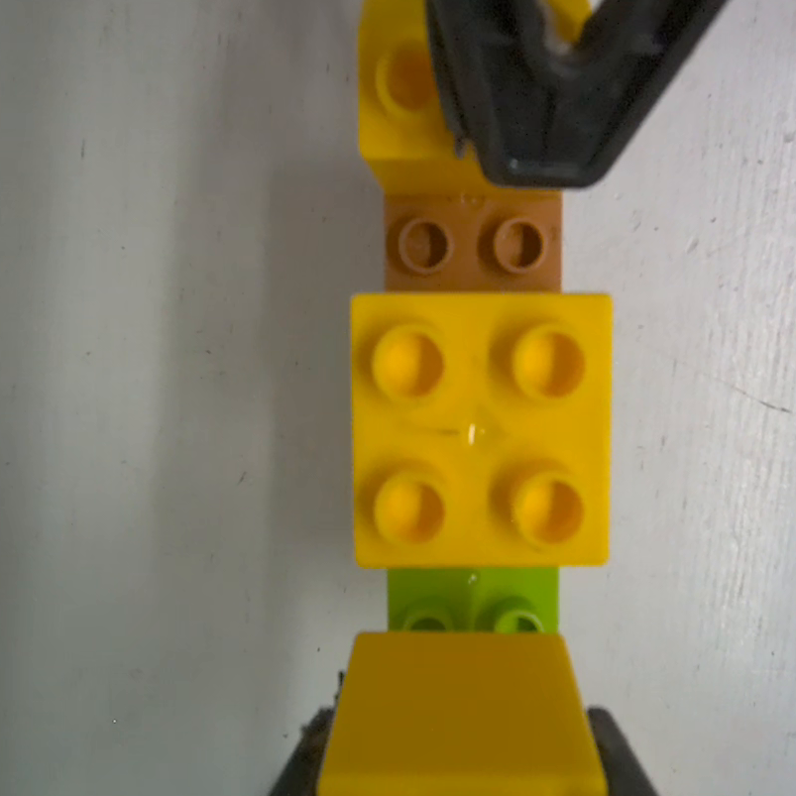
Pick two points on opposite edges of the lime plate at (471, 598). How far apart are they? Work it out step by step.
Physical span ~ 2.7 cm
Opposite edges: (388, 601), (557, 601)
Apparent span = 557 - 388 = 169 px
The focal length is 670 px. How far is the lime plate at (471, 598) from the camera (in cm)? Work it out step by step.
Distance = focal length * physical span / apparent span = 670 * 2.7 / 169 = 10.7 cm
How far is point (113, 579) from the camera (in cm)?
17.9
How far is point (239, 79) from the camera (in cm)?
17.0
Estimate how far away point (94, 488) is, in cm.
17.7
